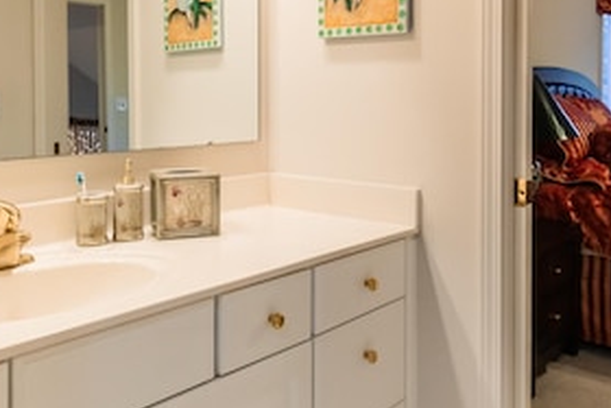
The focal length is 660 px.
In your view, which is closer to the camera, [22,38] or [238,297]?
[238,297]

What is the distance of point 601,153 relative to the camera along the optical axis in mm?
3148

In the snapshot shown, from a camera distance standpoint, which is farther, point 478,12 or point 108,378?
point 478,12

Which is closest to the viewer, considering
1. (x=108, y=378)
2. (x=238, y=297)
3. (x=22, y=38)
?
(x=108, y=378)

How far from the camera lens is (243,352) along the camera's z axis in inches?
51.5

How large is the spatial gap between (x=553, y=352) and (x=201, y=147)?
1.86 metres

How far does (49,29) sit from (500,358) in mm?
1358

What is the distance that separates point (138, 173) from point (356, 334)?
2.38 ft

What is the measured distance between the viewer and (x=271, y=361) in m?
1.37

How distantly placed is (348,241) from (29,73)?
2.79ft

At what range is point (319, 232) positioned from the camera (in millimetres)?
1687

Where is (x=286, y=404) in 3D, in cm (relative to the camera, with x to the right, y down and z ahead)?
(-4, 41, 141)

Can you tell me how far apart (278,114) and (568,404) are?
1.66 m

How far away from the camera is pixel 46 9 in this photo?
1.55 m

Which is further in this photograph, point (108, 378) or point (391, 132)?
point (391, 132)

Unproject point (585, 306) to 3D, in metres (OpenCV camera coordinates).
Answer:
(1.31, 0.47, 3.09)

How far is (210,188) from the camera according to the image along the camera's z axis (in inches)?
66.3

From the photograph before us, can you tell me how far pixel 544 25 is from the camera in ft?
12.8

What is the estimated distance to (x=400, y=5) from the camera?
5.56 ft

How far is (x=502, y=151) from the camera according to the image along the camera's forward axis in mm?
1579

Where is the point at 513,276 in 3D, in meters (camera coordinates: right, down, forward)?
(0.52, 0.18, 1.66)

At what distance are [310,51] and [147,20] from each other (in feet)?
1.56

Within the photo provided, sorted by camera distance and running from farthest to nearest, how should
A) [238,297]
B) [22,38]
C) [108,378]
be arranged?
1. [22,38]
2. [238,297]
3. [108,378]
